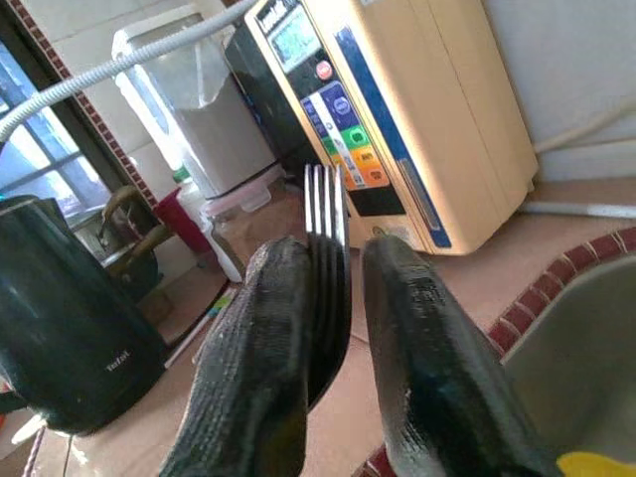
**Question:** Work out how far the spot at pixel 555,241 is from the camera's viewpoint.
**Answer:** By my estimate, the spot at pixel 555,241 is 12.7 inches from the camera.

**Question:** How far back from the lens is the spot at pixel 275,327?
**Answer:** The camera is separated from the spot at pixel 275,327 by 2.5 inches.

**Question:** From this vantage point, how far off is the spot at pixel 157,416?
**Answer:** The camera is separated from the spot at pixel 157,416 by 16.2 inches.

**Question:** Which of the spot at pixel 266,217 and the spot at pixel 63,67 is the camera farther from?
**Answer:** In this photo, of the spot at pixel 266,217 and the spot at pixel 63,67, the more distant one is the spot at pixel 63,67.

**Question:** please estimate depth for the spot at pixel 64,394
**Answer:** The spot at pixel 64,394 is at a depth of 16.5 inches.

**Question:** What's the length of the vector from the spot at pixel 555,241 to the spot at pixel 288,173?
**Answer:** distance from the spot at pixel 555,241 to the spot at pixel 288,173 is roughly 11.8 inches

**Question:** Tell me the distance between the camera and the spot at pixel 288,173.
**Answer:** The estimated depth of the spot at pixel 288,173 from the camera is 19.4 inches.

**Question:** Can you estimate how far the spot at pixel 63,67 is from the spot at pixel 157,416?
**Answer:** A string stretched from the spot at pixel 157,416 to the spot at pixel 63,67 would measure 27.7 inches.

